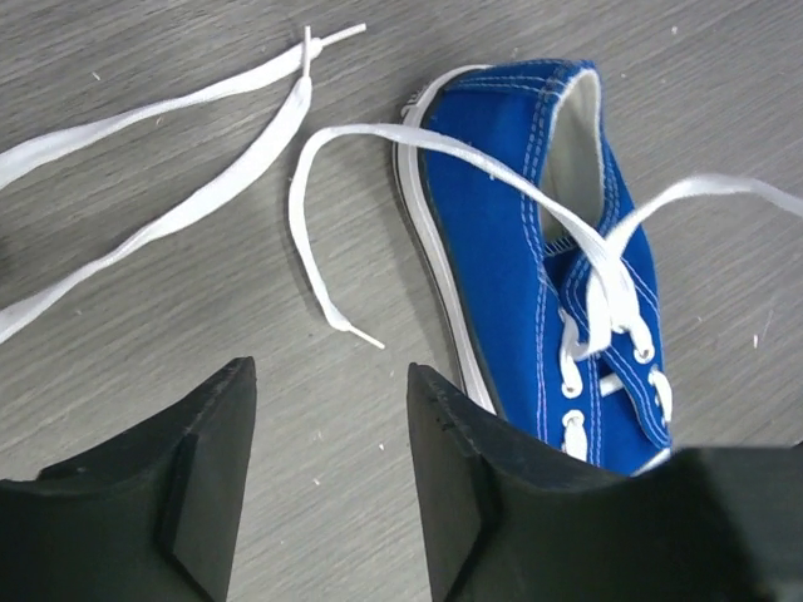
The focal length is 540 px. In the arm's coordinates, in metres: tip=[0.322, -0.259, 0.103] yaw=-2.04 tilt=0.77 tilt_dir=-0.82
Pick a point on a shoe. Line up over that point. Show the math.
Shoe: pixel (570, 375)
Where the gripper would land: (266, 315)
Offset right in the image ~ 0.120 m
Offset up in the image ~ -0.024 m
Image right, in the arm's axes = (cos(yaw), sin(yaw)) = (cos(-2.04), sin(-2.04)) = (-0.452, -0.892)
Image up, in the arm's axes = (-sin(yaw), cos(yaw)) = (0.892, -0.452)
Move = offset right * image right + offset up * image up = 0.120 * (-0.452, -0.892) + (-0.024) * (0.892, -0.452) = (-0.076, -0.096) m
Goal = tip + move = (0.322, -0.259) + (-0.076, -0.096) = (0.246, -0.355) m
Distance to move = sqrt((-0.076)**2 + (-0.096)**2) = 0.122 m
Lined up before moving (within 0.02 m)? 0.122 >= 0.02, so no
